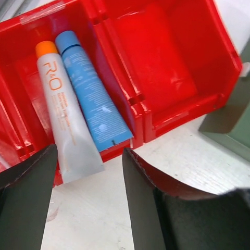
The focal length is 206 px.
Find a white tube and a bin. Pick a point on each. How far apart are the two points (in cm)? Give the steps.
White tube: at (63, 109), depth ≈ 22.9 cm
Bin: at (175, 62), depth ≈ 28.4 cm
Difference in the image plane ≈ 16.3 cm
Depth difference = 28.4 - 22.9 = 5.5 cm
Straight-line distance = sqrt(difference in the image plane^2 + depth difference^2) = sqrt(16.3^2 + 5.5^2) = 17.2 cm
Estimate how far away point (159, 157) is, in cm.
28.9
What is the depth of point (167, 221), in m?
0.056
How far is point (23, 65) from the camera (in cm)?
26.3
